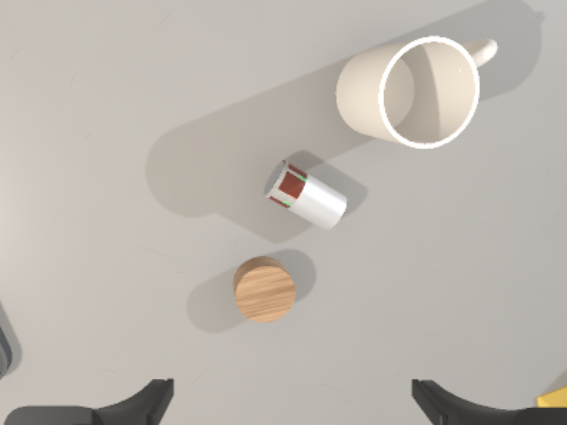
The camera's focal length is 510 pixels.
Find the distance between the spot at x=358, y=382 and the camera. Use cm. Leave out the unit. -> 49.2
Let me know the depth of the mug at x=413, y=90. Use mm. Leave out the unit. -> 430
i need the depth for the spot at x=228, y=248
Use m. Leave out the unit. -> 0.436
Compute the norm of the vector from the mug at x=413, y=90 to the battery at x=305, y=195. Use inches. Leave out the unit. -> 5.0
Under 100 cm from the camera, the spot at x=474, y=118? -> Yes.
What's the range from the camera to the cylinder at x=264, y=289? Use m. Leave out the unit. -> 0.423
